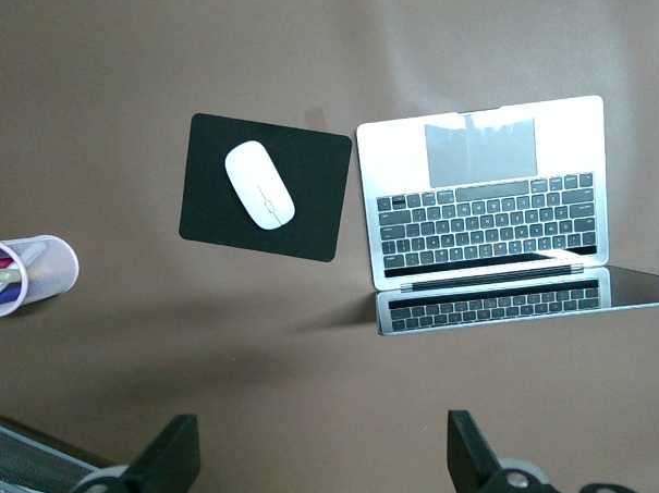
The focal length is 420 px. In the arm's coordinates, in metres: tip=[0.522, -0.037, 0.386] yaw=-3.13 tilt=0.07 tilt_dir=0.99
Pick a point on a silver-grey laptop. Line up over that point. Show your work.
Silver-grey laptop: pixel (478, 198)
Going straight down, the gripper lands at: (356, 265)
Offset right in the image ~ 0.155 m
Offset up in the image ~ 0.084 m
Image right, in the arm's axes = (cos(yaw), sin(yaw)) = (cos(-3.13), sin(-3.13)) = (-1.000, -0.012)
Image up, in the arm's axes = (-sin(yaw), cos(yaw)) = (0.012, -1.000)
Move = offset right * image right + offset up * image up = 0.155 * (-1.000, -0.012) + 0.084 * (0.012, -1.000) = (-0.154, -0.086) m
Goal = tip + move = (0.522, -0.037) + (-0.154, -0.086) = (0.368, -0.123) m
Distance to move = sqrt((-0.154)**2 + (-0.086)**2) = 0.176 m
Lined up before moving (within 0.02 m)? 0.176 >= 0.02, so no
